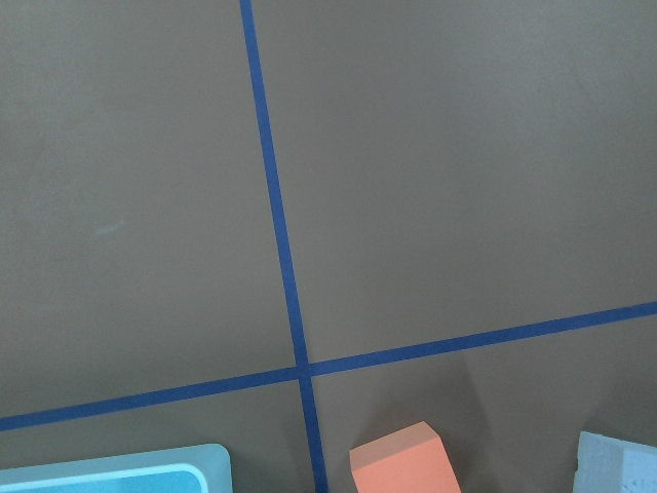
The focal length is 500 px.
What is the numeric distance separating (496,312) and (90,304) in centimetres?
31.7

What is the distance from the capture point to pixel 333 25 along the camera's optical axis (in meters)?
0.438

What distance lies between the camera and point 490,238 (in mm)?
408

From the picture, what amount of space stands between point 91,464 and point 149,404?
5.8 centimetres

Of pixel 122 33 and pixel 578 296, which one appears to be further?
pixel 122 33

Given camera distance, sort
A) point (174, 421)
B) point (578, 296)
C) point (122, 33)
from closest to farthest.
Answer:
point (174, 421)
point (578, 296)
point (122, 33)

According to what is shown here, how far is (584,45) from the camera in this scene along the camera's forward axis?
1.447 feet

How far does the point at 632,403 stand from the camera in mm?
386

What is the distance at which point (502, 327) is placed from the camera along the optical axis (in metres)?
0.395

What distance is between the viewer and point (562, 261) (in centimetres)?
40.6

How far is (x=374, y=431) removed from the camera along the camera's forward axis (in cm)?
37.8

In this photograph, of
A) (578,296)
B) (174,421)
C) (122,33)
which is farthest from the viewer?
(122,33)

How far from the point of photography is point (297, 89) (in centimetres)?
42.7

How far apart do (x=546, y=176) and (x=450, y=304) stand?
136mm

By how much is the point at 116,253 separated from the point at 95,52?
17.7 centimetres

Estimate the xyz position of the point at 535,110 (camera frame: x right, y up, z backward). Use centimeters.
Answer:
(13.9, 11.6, -42.9)

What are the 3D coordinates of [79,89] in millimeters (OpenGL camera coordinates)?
(-248, 132, -422)

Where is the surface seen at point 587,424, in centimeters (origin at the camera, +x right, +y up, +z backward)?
(16.4, -13.7, -38.3)

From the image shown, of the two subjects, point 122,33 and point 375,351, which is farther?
point 122,33

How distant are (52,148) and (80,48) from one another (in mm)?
91

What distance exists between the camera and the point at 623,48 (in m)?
0.441

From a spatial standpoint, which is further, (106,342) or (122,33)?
(122,33)

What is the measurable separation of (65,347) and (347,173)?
0.258m
